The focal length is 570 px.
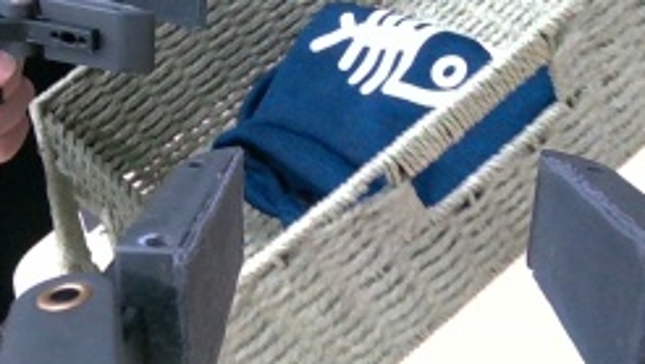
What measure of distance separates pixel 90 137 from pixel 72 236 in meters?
0.150

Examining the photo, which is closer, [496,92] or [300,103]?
[496,92]

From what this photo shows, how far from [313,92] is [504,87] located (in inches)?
6.75

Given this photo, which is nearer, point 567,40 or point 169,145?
point 567,40

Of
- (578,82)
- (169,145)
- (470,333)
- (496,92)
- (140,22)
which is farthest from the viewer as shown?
(169,145)

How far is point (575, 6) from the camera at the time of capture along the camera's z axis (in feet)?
0.752

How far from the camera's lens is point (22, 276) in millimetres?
491

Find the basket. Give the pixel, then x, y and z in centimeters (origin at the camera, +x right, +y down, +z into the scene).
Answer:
(617,1), at (12.8, -7.9, 24.0)

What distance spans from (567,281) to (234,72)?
0.396 m

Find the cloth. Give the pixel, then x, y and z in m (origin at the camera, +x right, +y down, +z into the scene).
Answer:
(368, 90), at (0.029, -0.058, 0.356)

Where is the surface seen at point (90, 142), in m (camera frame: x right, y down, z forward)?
(-0.173, -0.030, 0.426)

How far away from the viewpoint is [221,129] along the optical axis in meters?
0.474

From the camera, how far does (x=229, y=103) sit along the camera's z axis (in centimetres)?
46.7

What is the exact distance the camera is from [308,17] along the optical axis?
18.10 inches

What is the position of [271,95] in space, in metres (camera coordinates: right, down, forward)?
(-0.036, -0.061, 0.398)

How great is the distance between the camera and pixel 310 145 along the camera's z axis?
341mm

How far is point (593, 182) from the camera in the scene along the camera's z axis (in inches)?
3.36

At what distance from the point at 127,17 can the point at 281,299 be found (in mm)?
124

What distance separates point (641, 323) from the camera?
0.234ft
